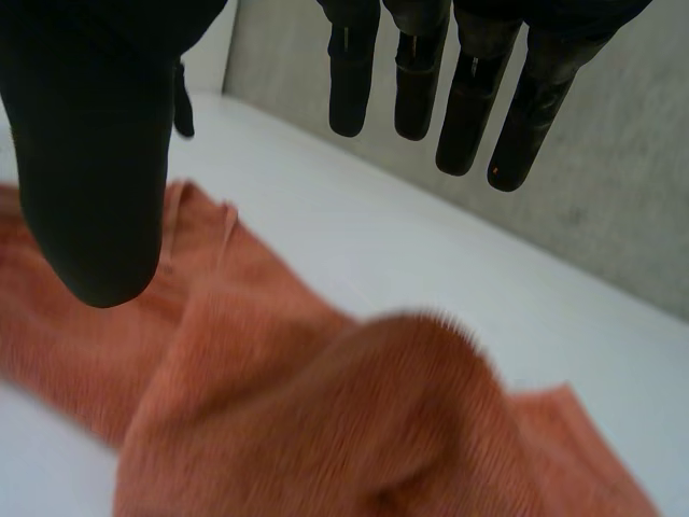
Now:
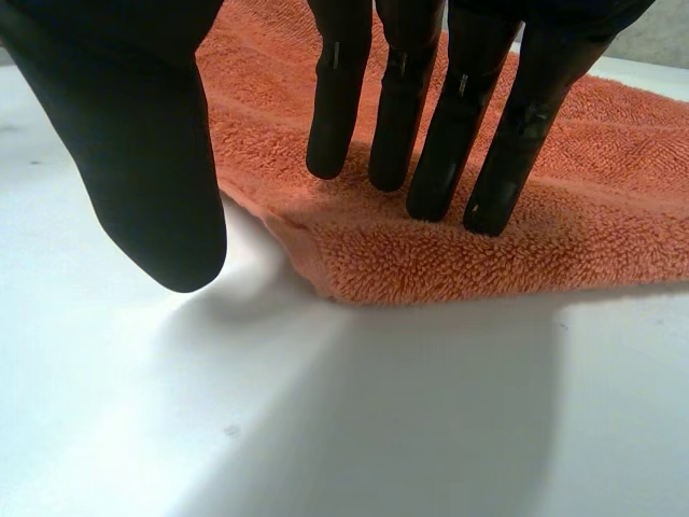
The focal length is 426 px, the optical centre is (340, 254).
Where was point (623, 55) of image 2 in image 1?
[562, 256]
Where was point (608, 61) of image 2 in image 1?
[548, 259]
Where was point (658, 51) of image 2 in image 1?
[588, 262]
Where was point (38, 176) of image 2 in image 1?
out of view
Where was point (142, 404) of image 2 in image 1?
out of view
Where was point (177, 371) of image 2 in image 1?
out of view
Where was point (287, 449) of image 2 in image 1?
out of view
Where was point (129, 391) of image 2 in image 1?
out of view
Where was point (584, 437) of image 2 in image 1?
out of view
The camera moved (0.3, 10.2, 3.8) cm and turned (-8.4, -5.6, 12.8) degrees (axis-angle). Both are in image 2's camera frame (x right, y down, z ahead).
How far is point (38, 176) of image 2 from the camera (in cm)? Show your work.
In image 1: out of view, so can't triangulate
Estimated depth ≈ 24.0 cm
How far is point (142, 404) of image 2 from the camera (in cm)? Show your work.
In image 1: out of view, so can't triangulate
Estimated depth ≈ 14.6 cm
